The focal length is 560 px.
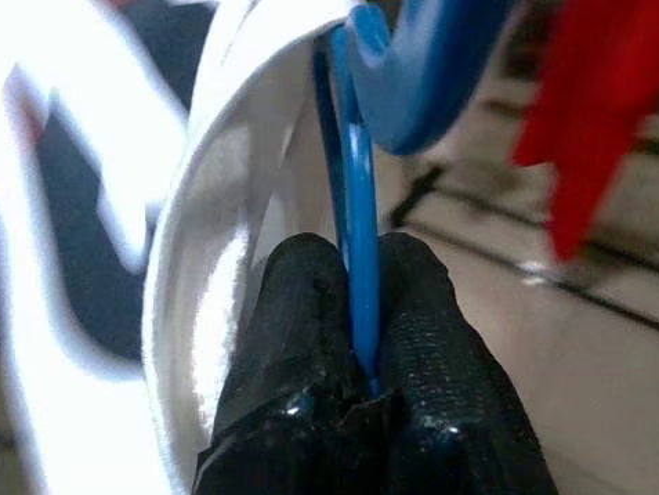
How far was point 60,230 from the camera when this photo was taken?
0.518 ft

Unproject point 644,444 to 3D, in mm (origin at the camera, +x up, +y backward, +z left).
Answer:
(-297, -869, -477)

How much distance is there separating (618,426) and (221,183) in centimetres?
95.9

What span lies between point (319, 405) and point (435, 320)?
0.019 meters

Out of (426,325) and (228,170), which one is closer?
(426,325)

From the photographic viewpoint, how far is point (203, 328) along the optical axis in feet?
0.313

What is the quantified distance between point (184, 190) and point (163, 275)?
0.015m

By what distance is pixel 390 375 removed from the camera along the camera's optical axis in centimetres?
6.4

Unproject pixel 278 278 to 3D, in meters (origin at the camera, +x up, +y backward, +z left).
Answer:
(-0.004, -0.075, 0.007)

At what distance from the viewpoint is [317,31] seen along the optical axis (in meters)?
0.082

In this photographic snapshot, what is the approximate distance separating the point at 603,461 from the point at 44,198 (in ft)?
3.027

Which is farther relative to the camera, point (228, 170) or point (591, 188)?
point (591, 188)

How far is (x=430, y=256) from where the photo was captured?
0.088 metres

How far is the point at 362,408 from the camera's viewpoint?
60 millimetres

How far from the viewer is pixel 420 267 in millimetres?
80

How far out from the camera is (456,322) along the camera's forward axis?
0.231ft
